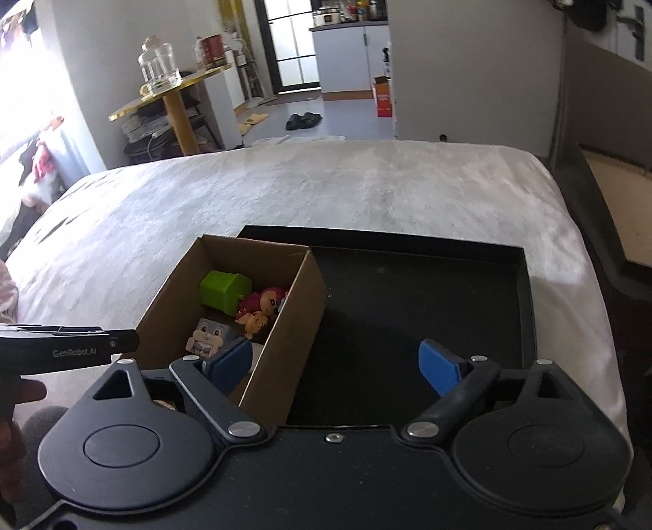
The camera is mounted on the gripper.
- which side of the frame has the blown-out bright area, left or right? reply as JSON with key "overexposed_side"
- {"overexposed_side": "left"}
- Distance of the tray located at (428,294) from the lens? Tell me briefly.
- Close to 33.6 cm.
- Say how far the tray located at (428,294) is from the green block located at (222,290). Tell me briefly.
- Close to 22.9 cm.
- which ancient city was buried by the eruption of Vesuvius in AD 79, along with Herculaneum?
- Pompeii
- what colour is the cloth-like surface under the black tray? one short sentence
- The surface is covered in a whitish fabric.
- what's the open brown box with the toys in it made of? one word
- Cardboard
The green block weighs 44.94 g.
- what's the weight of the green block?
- 44.94 g
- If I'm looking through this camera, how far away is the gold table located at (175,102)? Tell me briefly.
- Somewhere near 91.2 cm.
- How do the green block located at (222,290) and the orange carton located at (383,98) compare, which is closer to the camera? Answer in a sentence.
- The green block is in front.
